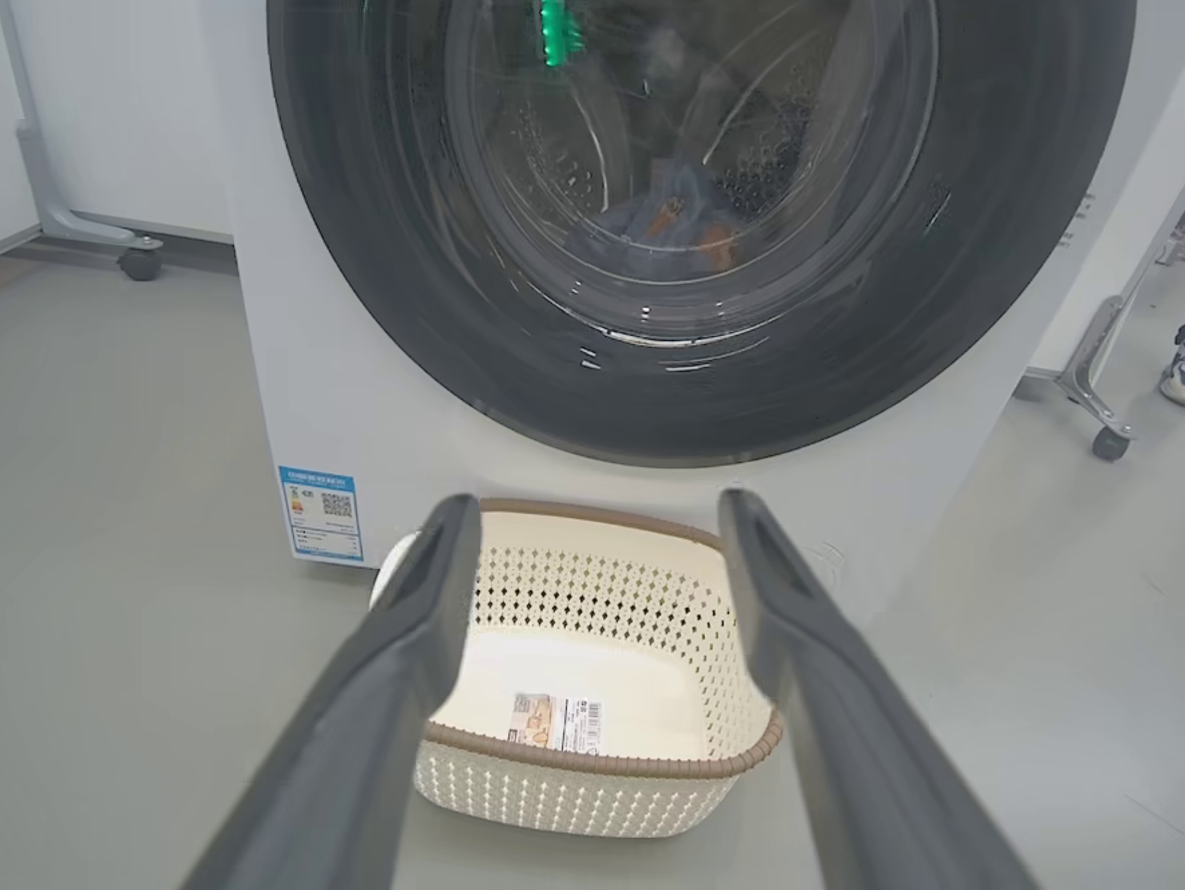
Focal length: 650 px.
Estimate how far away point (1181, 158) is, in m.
0.920
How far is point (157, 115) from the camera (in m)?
0.912
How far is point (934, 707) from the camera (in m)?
0.567
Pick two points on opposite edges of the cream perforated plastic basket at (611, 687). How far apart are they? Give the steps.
True size ≈ 22.3 cm
Opposite edges: (580, 833), (647, 519)
Size in pixels = √((647 − 580)² + (833 − 519)²) = 321 px
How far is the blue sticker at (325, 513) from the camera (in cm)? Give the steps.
True size ≈ 6.3 cm
Opposite edges: (287, 517), (358, 510)
Size in pixels = √((358 − 287)² + (517 − 510)²) = 71 px
Depth = focal length × true size / size in pixels = 650 × 6.3 / 71 = 57.7 cm
